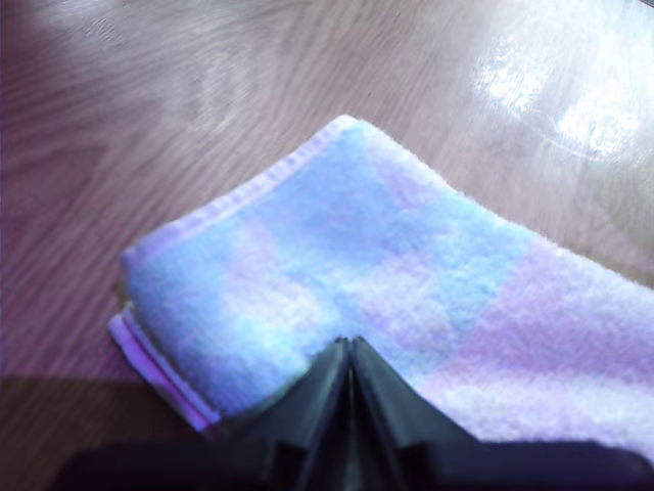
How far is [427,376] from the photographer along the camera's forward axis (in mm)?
143

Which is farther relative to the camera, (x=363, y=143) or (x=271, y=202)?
(x=363, y=143)

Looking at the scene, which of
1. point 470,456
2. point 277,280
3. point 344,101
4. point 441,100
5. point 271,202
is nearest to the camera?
point 470,456

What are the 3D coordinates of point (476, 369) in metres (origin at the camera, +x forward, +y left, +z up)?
(0.148, -0.045, -0.038)

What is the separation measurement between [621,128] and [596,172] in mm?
72

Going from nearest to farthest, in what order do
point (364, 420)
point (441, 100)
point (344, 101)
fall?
point (364, 420)
point (344, 101)
point (441, 100)

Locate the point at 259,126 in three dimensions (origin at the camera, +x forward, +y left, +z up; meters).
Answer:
(0.197, 0.032, 0.053)

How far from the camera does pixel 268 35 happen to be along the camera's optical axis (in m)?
0.243

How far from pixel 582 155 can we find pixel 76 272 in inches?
10.31

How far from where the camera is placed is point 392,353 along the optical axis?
14.5 centimetres

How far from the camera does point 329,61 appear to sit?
24.6 cm

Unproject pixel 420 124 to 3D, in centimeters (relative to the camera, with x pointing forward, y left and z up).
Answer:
(23.6, -4.4, 6.5)

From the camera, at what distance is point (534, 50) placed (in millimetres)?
340

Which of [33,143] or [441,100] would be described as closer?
[33,143]

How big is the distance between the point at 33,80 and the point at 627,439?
241mm

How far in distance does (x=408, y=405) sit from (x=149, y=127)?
0.144 meters

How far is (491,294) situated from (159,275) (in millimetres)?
111

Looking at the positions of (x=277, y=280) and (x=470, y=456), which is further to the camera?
(x=277, y=280)

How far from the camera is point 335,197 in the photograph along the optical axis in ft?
0.579

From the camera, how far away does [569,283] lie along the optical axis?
0.574ft

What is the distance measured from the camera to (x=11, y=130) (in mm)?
157

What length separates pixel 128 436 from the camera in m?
0.113

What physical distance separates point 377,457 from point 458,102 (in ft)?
0.720
